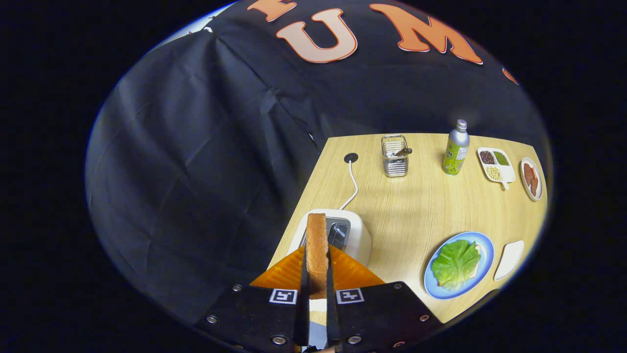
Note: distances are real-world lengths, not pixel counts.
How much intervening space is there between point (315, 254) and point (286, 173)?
33.43 inches

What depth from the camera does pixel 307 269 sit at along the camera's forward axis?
0.097 meters

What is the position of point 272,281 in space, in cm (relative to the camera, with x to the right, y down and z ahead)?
(-2.8, 7.0, 7.9)

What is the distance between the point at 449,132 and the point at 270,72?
890mm

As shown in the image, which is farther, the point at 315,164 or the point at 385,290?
the point at 315,164

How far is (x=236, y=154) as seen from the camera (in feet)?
2.206

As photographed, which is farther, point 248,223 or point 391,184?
point 248,223

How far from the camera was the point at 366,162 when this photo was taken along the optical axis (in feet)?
1.797

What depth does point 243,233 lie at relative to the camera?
70.7 centimetres

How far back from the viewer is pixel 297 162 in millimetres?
977

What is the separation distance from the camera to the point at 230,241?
0.641 m

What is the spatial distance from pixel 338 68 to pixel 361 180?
53.0 cm

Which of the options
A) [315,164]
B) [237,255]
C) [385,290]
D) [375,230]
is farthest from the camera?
[315,164]

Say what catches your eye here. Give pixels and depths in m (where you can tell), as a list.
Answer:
- bread slice (317, 250): 0.109 m
- blue plate (485, 245)

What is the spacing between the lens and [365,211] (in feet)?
1.425

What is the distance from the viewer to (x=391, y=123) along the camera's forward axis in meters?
0.646

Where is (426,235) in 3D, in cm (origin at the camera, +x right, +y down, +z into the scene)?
(26.8, 14.7, 31.0)

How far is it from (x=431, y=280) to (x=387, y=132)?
73.2 cm
